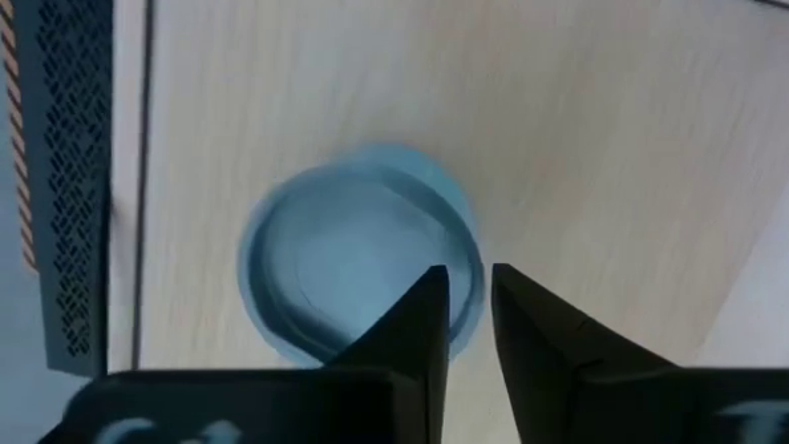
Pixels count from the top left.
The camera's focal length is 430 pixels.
the can at (361,255) side relative to gripper (left/right) = left
the can at (361,255) approach depth from the jaw tips = 2.1cm
